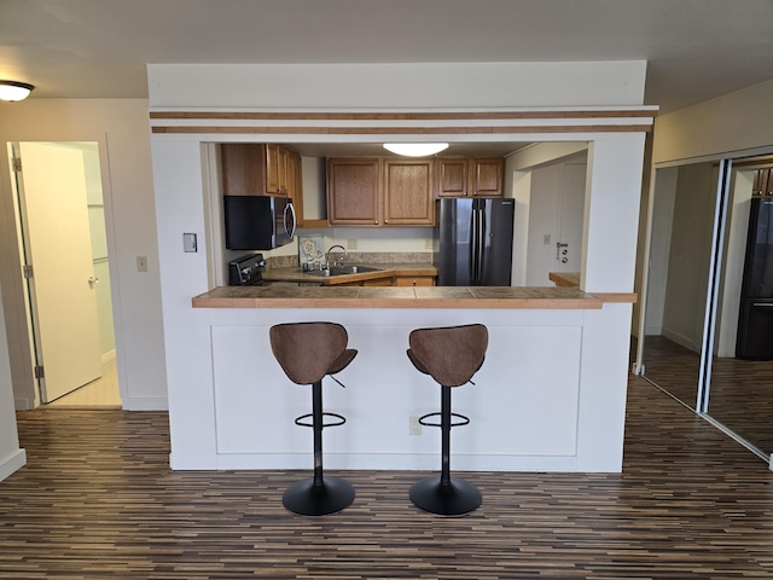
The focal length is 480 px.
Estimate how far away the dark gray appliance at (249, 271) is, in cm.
350.0
